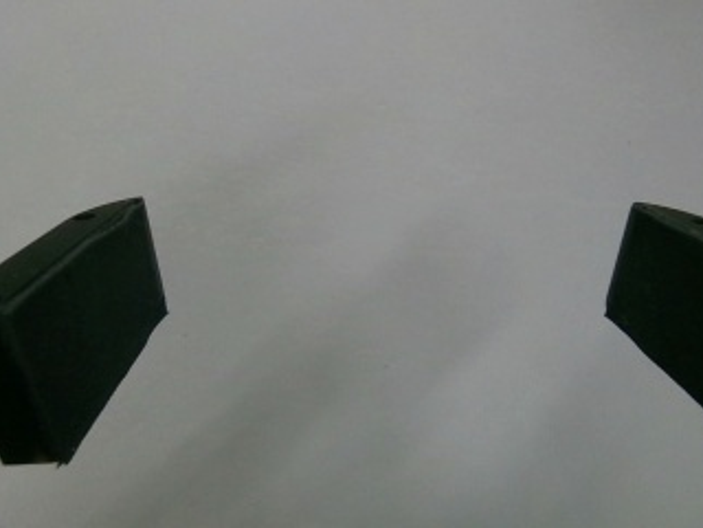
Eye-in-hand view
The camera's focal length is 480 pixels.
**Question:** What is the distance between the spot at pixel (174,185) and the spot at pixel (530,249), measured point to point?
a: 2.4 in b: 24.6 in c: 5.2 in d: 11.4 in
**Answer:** c: 5.2 in

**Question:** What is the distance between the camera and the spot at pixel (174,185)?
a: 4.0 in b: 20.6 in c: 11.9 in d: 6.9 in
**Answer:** d: 6.9 in

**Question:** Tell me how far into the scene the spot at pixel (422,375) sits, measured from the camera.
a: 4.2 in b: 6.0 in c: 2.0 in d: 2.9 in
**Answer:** b: 6.0 in

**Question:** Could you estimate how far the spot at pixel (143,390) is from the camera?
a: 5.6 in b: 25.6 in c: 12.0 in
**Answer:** a: 5.6 in

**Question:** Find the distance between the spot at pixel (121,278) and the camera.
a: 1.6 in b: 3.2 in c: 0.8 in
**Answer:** b: 3.2 in

